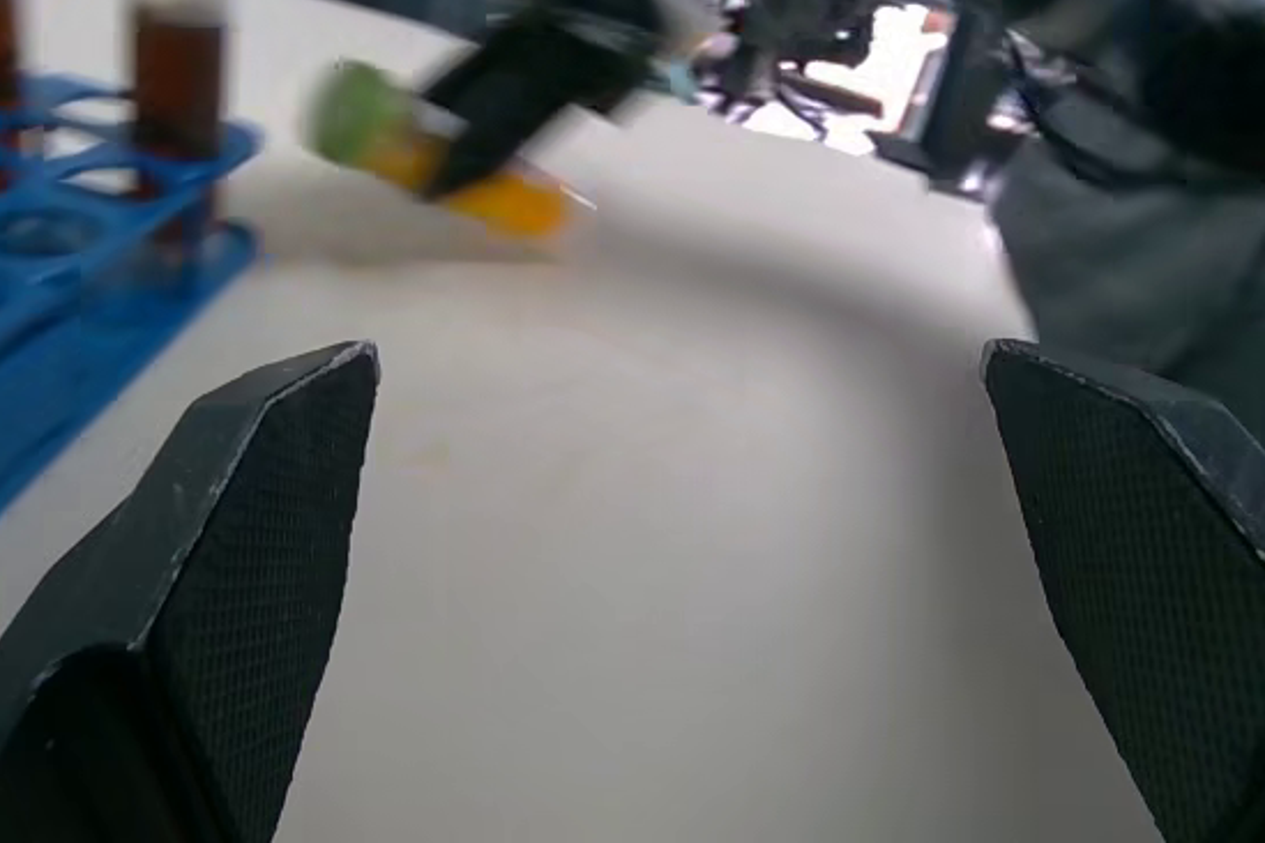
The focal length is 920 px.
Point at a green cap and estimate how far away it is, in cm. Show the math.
Location: (358, 104)
Opposite edges: (312, 151), (387, 76)
Size in the image = sqrt((387 - 312)^2 + (151 - 76)^2) = 106 px
True size: about 3.8 cm
Depth = focal length * true size / size in the image = 920 * 3.8 / 106 = 33.0 cm
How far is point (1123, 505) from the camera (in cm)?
7.5
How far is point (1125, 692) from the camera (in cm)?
7.4
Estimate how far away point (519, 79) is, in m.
0.334
